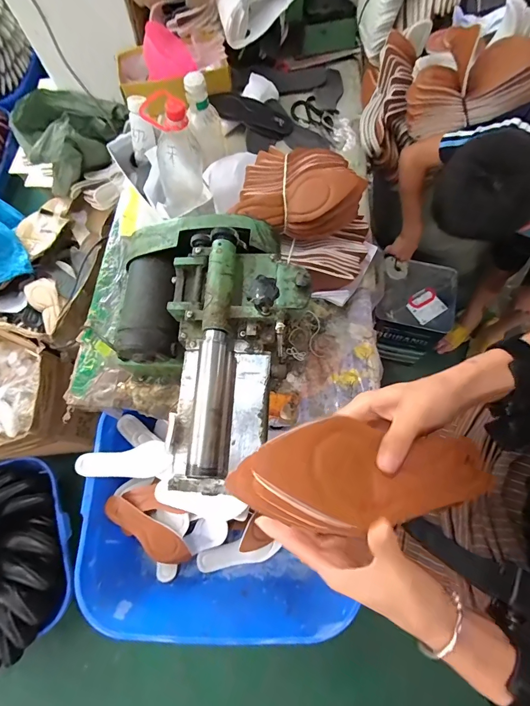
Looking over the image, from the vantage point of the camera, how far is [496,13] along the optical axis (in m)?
0.729

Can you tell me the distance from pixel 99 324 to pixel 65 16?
792mm

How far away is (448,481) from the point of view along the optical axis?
298mm

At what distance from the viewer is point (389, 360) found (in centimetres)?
136.6

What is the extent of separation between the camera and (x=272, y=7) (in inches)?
32.51

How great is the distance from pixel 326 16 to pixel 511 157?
0.683 meters

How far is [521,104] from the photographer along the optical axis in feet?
2.272

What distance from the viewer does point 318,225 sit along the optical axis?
655mm

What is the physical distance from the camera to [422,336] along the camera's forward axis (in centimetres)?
112.5

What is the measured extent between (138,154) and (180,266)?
1.557 feet

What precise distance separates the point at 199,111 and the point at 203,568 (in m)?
1.000

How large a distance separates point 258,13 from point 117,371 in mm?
881

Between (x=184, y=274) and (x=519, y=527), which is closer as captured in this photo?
(x=519, y=527)

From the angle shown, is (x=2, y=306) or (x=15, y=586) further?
(x=2, y=306)

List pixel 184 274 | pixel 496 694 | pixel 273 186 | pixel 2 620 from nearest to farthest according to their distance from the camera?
pixel 496 694 < pixel 184 274 < pixel 273 186 < pixel 2 620

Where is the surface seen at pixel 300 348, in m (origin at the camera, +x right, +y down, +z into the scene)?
(0.070, -0.009, 0.707)

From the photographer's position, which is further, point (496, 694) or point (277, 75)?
point (277, 75)

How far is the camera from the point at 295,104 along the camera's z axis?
940 millimetres

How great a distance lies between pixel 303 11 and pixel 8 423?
4.361ft

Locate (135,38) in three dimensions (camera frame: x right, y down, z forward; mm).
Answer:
(-334, -811, 923)

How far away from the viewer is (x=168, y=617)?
754 millimetres

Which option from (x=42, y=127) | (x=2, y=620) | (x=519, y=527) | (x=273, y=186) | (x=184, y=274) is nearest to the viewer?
(x=519, y=527)

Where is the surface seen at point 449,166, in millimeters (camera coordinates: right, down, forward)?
(302, -305, 585)
